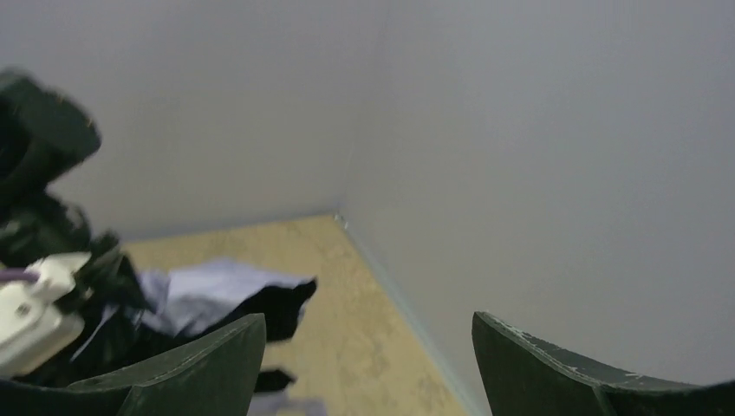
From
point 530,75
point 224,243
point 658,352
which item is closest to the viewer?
point 658,352

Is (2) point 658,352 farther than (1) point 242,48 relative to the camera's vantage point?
No

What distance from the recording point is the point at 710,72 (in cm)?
35.6

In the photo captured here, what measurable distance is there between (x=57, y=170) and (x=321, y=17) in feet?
1.863

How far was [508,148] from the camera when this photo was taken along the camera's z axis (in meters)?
0.549

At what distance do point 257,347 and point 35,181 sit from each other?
25.1cm

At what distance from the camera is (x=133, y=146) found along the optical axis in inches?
26.61

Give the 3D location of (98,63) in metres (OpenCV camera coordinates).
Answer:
(-0.428, -0.232, 0.576)

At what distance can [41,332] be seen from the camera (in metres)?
0.227

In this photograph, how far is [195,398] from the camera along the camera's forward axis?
0.296 ft

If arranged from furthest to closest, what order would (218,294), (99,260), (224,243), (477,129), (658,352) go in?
(224,243)
(477,129)
(658,352)
(218,294)
(99,260)

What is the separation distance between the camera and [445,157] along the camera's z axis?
65.7 centimetres

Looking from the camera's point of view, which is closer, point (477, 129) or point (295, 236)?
point (477, 129)

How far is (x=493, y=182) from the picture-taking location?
575 mm

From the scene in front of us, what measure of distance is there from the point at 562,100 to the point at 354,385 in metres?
0.542

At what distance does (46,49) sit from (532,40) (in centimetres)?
68.7

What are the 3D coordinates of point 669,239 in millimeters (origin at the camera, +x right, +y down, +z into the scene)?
(313, 28, 393)

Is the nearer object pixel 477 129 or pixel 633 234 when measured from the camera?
pixel 633 234

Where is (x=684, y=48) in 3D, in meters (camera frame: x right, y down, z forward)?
(0.308, -0.163, 0.370)

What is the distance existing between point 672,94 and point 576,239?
0.186 metres

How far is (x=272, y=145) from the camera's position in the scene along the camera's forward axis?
32.14 inches

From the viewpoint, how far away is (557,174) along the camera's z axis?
19.27 inches

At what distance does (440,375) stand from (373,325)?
0.157 metres
